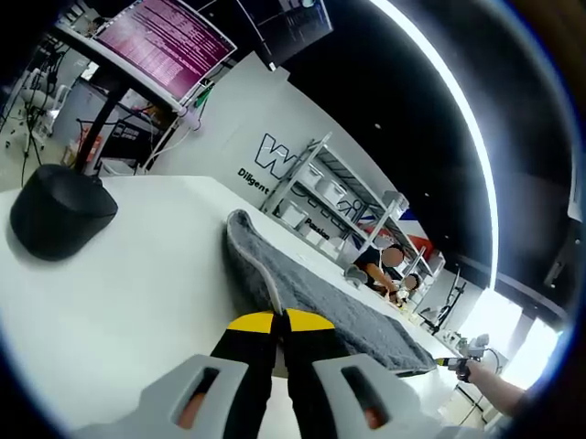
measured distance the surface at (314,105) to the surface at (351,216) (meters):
2.0
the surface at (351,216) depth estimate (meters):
3.3
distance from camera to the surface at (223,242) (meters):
0.3
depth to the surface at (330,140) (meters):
2.8
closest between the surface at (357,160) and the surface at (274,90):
surface at (274,90)
